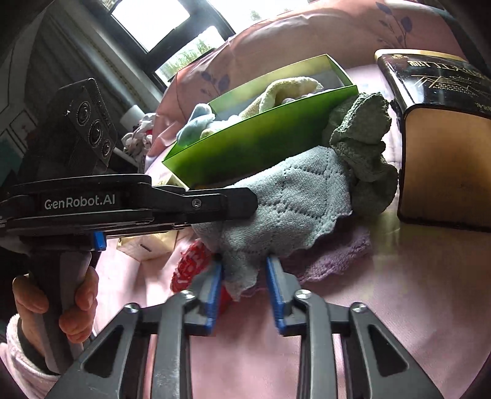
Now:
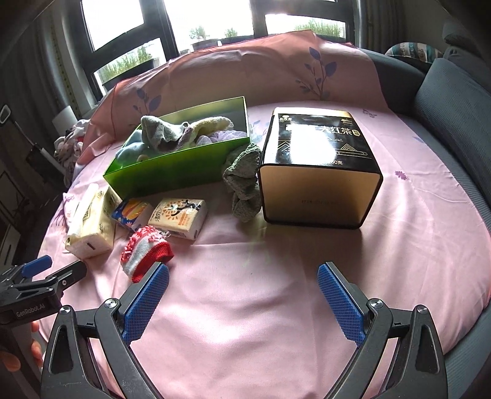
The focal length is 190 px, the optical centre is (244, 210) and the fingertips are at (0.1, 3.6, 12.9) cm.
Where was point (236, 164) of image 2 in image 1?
[351, 120]
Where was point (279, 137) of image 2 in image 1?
[410, 74]
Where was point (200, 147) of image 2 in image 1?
[288, 105]
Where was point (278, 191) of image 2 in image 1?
[427, 163]
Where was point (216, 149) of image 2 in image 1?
[311, 104]
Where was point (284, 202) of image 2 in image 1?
[432, 186]
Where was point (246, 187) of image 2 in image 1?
[372, 158]
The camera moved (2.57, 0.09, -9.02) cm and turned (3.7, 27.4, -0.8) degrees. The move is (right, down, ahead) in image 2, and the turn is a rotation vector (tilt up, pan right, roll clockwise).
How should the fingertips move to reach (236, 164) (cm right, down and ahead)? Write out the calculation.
Match in image 1: (351, 120)
Lens distortion: too large to triangulate
Depth by eye ~ 21.2 cm
Right of the camera = (x - centre x) * depth / focal length = (236 - 244) * 21.2 / 190 = -0.9 cm
Down from the camera = (y - centre y) * depth / focal length = (164 - 210) * 21.2 / 190 = -5.1 cm
Offset = (right, down, depth) - fingertips = (-0.9, -5.1, 21.2) - (0.1, 3.6, 12.9) = (-1.0, -8.7, 8.3) cm
Between the fingers? no
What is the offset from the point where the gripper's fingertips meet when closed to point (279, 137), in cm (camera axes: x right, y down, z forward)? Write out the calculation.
Match in image 1: (410, 74)
Lens distortion: too large to triangulate
Depth by eye ~ 19.2 cm
Right of the camera ~ 3.8 cm
Down from the camera ~ -7.8 cm
Offset = (right, down, depth) - fingertips = (3.8, -7.8, 19.2) - (0.1, 3.6, 12.9) = (3.7, -11.4, 6.3) cm
Between the fingers? no
